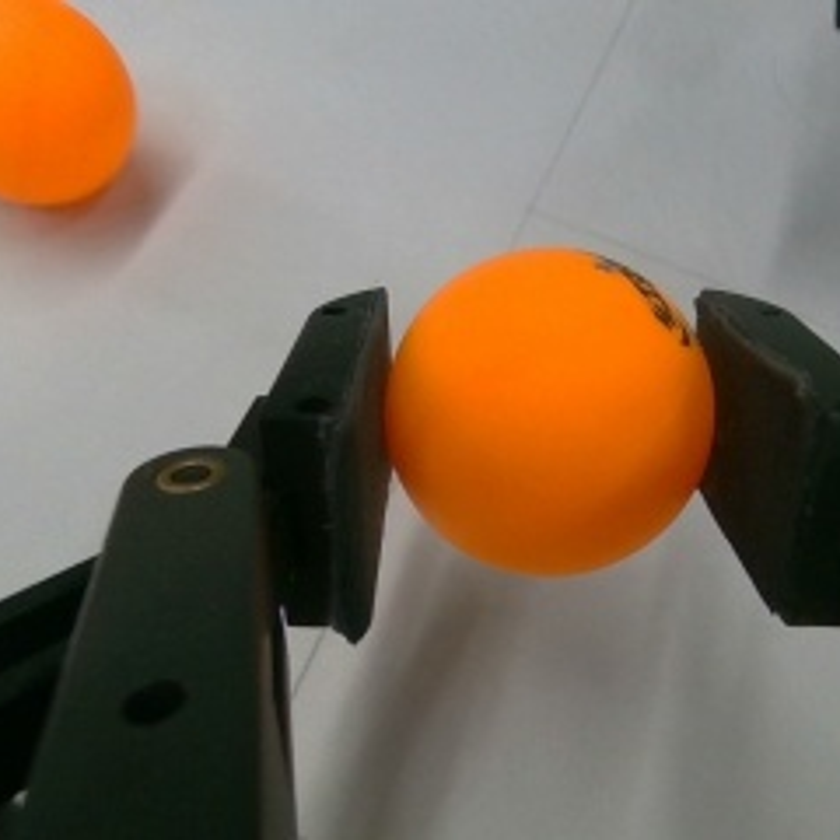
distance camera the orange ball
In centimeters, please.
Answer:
approximately 7.0 centimeters
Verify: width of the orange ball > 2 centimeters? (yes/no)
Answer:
yes
